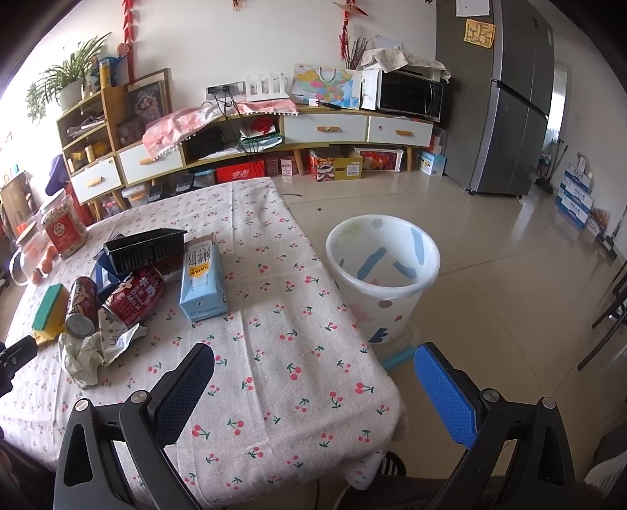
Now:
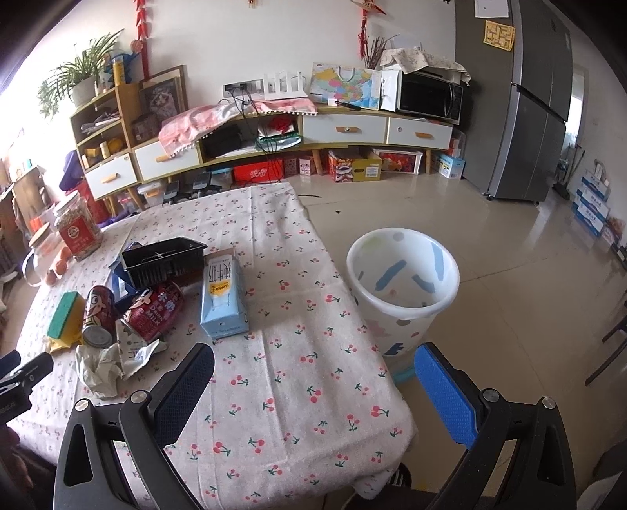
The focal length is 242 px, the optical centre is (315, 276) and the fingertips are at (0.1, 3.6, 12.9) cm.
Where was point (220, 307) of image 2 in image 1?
[199, 287]
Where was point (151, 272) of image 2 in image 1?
[133, 257]
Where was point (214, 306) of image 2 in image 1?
[193, 286]
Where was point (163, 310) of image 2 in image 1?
[144, 294]
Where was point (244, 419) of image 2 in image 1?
[223, 400]
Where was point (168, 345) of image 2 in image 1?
[149, 331]
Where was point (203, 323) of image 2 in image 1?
[182, 304]
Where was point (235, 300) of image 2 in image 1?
[214, 280]
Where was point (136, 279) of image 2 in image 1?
[118, 264]
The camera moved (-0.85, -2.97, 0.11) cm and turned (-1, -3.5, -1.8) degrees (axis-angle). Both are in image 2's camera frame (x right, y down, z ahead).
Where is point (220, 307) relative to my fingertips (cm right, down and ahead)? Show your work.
Match in image 1: (199, 287)
Lens distortion: small
Without the rotation = (199, 287) rotated by (1, 3.5, 1.8) degrees = (217, 279)
Parallax in y = 279 - 307 = -28 px
Pixels from centre = 279 - 276 = 3 px
Depth = (focal length · move down - pixels from centre · move ahead) / parallax = (242 · (-2.97) - 3 · 0.11) / (-28) = (-718.74 - 0.33) / (-28) = -719.07 / (-28) = 25.7 cm
Right of the camera ≈ -10.7 cm
Down from the camera ≈ 3.5 cm
From the fingertips = (right, down, depth) - fingertips = (-10.7, 3.5, 25.7) - (0.1, 3.6, 12.9) = (-10.8, -0.1, 12.8) cm
Between the fingers? no
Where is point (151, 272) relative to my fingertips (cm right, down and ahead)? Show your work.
Match in image 1: (133, 257)
Lens distortion: too large to triangulate
Estimated depth ≈ 23.9 cm
Right of the camera ≈ -19.3 cm
Down from the camera ≈ -0.4 cm
From the fingertips = (right, down, depth) - fingertips = (-19.3, -0.4, 23.9) - (0.1, 3.6, 12.9) = (-19.4, -4.0, 11.0) cm
Between the fingers? no
